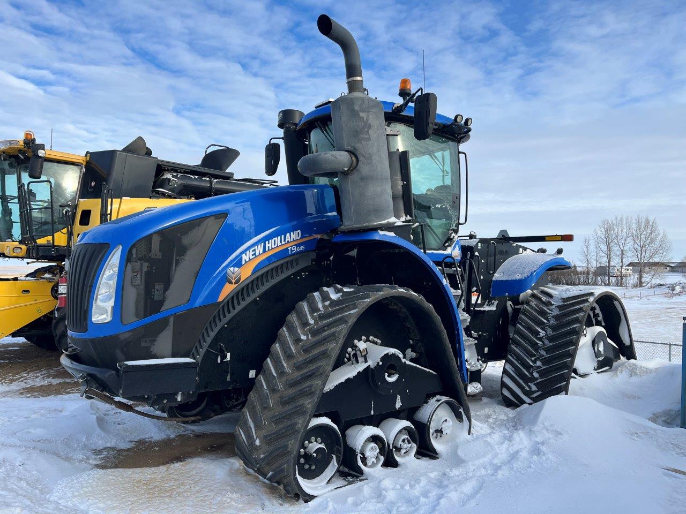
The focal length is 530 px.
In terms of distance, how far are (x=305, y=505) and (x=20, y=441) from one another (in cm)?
263

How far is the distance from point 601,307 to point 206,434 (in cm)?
463

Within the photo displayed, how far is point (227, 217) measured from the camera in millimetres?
3418

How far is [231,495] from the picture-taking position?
10.7 feet

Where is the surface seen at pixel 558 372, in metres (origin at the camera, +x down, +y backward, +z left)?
(1.10, -5.01, -2.04)

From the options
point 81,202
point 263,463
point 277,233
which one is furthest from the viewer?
point 81,202

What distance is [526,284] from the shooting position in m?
5.51

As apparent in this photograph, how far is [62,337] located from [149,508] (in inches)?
232

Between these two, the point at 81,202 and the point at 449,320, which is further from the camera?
the point at 81,202

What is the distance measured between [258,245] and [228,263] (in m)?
0.25

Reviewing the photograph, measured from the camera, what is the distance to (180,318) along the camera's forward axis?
10.5 feet

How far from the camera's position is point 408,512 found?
3027 mm

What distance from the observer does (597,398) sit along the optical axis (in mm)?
5410

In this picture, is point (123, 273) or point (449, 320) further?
point (449, 320)

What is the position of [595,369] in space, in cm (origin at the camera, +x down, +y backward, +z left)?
(123, -581, -278)

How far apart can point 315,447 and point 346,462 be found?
0.38 metres

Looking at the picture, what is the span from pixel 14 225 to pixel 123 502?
863cm

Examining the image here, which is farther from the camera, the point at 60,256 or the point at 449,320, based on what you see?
the point at 60,256

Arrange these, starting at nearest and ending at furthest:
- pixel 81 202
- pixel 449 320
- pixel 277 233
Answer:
pixel 277 233 < pixel 449 320 < pixel 81 202

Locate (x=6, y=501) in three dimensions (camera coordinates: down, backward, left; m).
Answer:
(1.35, -2.90, 1.85)

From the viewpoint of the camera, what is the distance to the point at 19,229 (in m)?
9.93

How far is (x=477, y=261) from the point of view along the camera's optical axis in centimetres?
589

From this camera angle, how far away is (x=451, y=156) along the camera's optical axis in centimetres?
526
